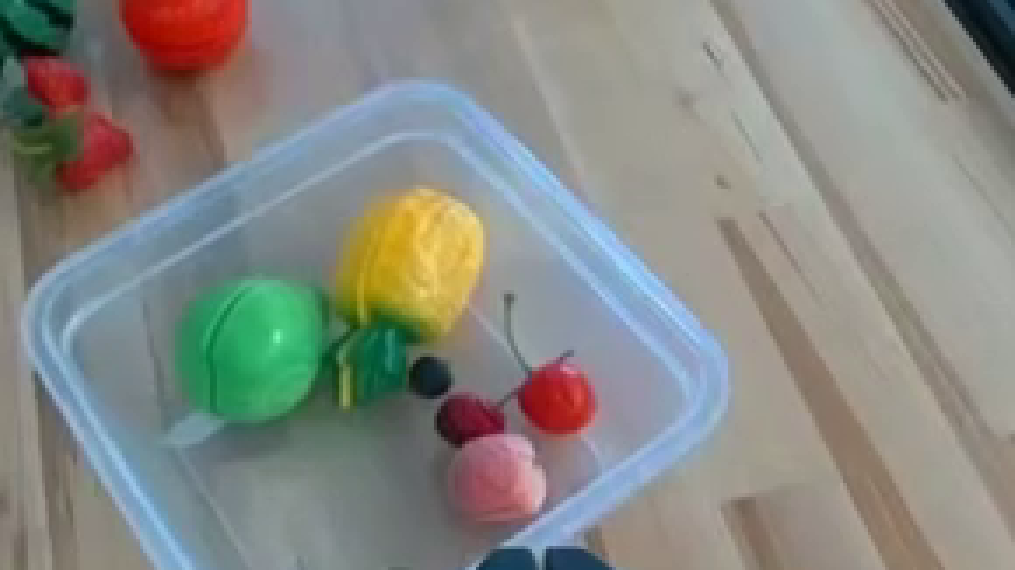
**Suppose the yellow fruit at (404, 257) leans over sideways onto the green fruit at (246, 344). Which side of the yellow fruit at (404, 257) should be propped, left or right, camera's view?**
left

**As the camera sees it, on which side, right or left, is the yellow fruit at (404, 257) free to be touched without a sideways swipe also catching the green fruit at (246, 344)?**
right

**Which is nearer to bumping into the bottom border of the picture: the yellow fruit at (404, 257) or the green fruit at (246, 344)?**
the green fruit

